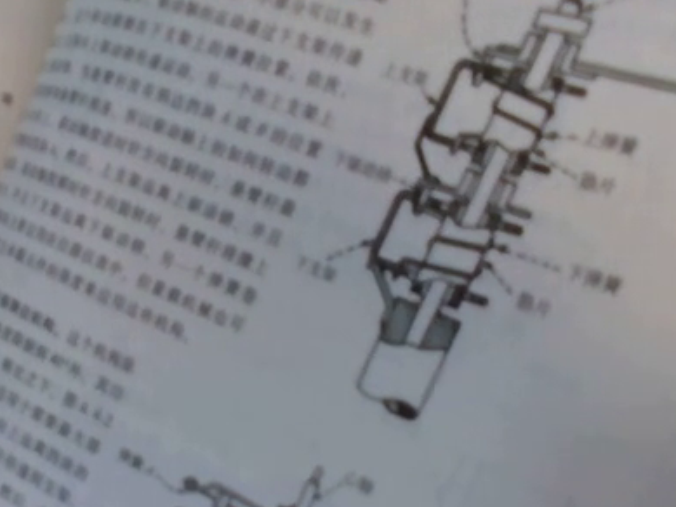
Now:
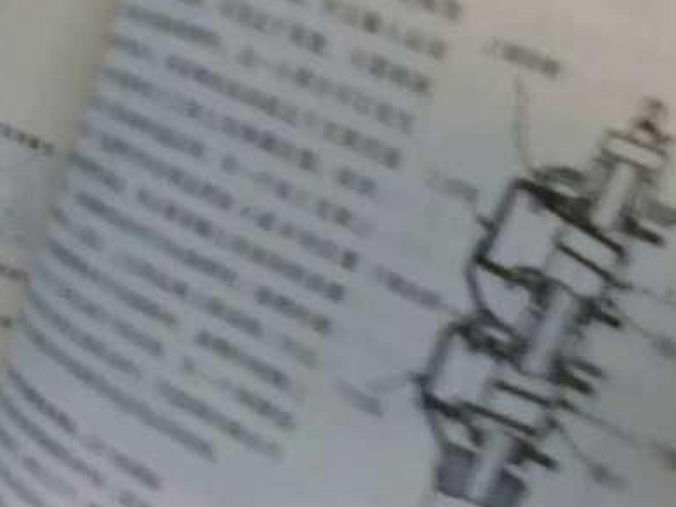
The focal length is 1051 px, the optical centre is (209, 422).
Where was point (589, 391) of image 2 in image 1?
[519, 232]
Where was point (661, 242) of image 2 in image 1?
[584, 93]
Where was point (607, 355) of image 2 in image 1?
[535, 197]
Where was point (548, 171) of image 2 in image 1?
[487, 49]
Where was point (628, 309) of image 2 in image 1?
[555, 156]
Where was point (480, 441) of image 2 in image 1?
[422, 291]
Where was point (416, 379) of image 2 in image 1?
[369, 245]
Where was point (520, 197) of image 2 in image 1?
[463, 74]
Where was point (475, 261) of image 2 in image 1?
[423, 135]
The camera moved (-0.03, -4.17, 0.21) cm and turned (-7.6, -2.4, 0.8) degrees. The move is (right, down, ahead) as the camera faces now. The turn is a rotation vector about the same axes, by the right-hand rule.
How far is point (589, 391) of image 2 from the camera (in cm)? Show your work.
Match in image 1: (519, 232)
Lens distortion: small
Corrected for the turn = (519, 232) rotated by (7.6, 2.4, -0.8) degrees = (575, 75)
Disparity in y = 75 - 391 = -316 px
Pixels from centre = 75 - 422 = -347 px
Depth = (focal length * move down - pixels from centre * move ahead) / disparity = (1051 * (-4.17) - (-347) * 0.21) / (-316) = (-4382.67 - (-72.87)) / (-316) = -4309.8 / (-316) = 13.6 cm
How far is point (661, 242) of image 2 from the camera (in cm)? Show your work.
Match in image 1: (584, 93)
Lens distortion: small
Corrected for the turn = (584, 93) rotated by (7.6, 2.4, -0.8) degrees = (650, -81)
Disparity in y = -81 - 242 = -323 px
Pixels from centre = -81 - 422 = -503 px
Depth = (focal length * move down - pixels from centre * move ahead) / disparity = (1051 * (-4.17) - (-503) * 0.21) / (-323) = (-4382.67 - (-105.63)) / (-323) = -4277.04 / (-323) = 13.2 cm
